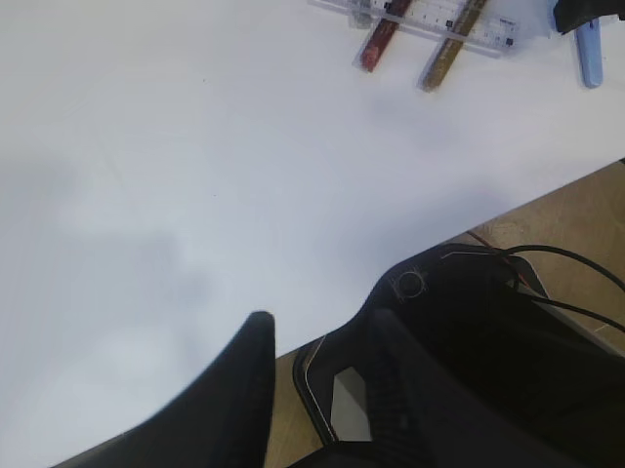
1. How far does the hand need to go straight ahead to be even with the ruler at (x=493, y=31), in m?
About 0.312 m along the axis.
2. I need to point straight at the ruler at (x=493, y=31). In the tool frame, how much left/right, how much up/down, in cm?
Move 13.9 cm to the right and 7.3 cm up.
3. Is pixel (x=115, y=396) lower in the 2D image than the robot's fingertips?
Yes.
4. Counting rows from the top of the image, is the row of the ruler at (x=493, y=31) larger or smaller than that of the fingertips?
The row number is smaller for the ruler at (x=493, y=31).
